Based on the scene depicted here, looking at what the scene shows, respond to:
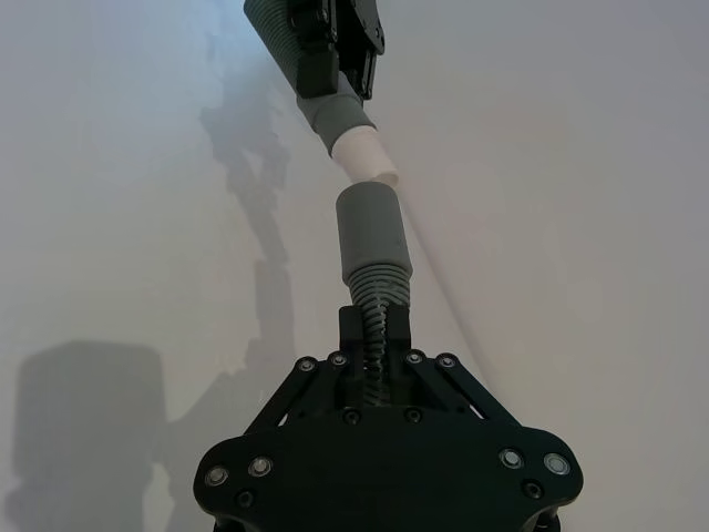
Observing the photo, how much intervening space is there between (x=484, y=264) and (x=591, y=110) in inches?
8.89

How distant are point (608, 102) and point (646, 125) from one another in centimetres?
5.2

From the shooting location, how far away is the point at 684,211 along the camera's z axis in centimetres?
46.0

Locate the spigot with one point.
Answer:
[366,154]

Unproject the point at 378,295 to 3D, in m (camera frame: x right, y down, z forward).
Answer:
(0.009, 0.011, 0.172)

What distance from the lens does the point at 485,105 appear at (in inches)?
23.90

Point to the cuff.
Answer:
[370,233]

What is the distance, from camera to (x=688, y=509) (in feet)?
1.39

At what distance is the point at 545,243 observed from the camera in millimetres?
526

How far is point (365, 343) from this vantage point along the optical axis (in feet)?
0.54

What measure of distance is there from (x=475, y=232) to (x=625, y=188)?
0.18 meters

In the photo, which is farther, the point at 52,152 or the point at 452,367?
the point at 52,152

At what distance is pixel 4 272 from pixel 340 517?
21.0 cm

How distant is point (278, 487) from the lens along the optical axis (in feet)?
0.32

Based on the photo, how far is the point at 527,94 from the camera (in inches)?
22.58

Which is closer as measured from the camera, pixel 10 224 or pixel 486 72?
pixel 10 224

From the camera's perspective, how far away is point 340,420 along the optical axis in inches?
4.54

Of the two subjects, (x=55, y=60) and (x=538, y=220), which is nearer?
(x=55, y=60)

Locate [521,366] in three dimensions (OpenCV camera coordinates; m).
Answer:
(0.195, 0.119, 0.514)
